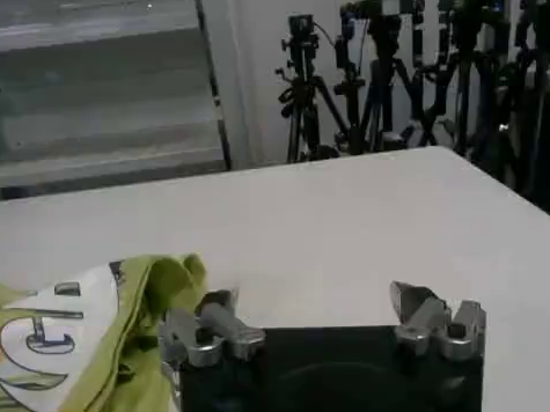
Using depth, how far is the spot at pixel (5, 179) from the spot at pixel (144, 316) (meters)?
approximately 1.119 m

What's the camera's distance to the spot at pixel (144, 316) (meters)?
approximately 0.346 m

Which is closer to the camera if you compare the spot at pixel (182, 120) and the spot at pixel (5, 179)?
the spot at pixel (5, 179)

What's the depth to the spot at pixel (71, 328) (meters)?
approximately 0.315 m

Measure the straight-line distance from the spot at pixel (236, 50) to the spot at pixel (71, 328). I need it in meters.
approximately 1.429 m

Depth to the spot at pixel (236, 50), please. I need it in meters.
approximately 1.552 m

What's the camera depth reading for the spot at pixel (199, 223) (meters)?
approximately 0.551 m

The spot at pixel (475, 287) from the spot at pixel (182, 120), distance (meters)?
approximately 1.361 m

